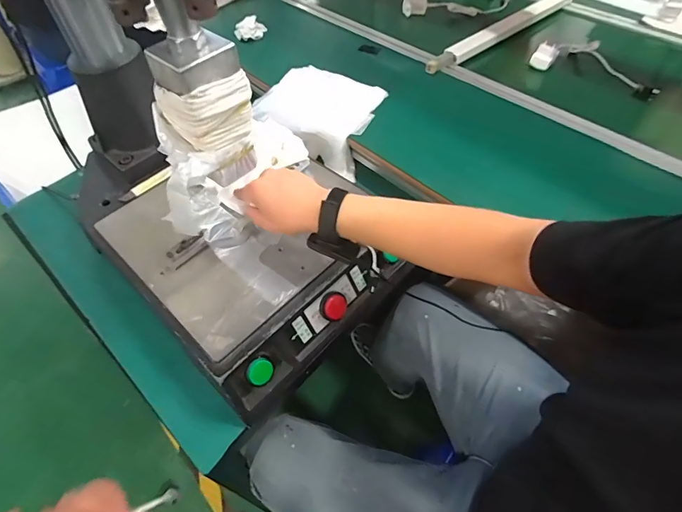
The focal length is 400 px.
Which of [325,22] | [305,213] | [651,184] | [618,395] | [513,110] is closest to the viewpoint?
[618,395]

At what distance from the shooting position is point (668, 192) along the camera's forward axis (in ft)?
2.199

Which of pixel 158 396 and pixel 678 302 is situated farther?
pixel 158 396

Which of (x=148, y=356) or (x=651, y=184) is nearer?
(x=148, y=356)

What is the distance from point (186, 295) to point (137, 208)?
0.227 meters

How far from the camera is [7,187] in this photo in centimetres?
97.2

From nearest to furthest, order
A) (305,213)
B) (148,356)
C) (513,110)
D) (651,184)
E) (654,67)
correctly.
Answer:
1. (305,213)
2. (148,356)
3. (651,184)
4. (513,110)
5. (654,67)

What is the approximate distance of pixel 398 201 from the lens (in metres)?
0.511

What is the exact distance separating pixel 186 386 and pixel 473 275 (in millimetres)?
426

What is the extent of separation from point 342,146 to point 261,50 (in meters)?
0.446

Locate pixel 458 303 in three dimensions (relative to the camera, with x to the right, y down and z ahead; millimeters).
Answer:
(215, 89, 763)

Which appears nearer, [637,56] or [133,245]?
[133,245]

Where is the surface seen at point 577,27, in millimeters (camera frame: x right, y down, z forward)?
(577, -563, 1028)

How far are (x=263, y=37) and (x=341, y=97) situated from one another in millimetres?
345

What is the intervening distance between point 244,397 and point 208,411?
0.066 metres

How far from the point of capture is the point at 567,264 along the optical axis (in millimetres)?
384

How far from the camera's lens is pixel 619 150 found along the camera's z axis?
2.363 ft

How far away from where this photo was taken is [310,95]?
0.871m

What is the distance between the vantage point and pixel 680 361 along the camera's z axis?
9.90 inches

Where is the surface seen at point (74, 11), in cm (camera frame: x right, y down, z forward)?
(-39.2, -35.8, 56.5)

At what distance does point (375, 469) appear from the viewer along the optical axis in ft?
1.911

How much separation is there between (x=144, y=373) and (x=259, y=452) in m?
0.209

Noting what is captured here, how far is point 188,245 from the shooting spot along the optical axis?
1.927 feet
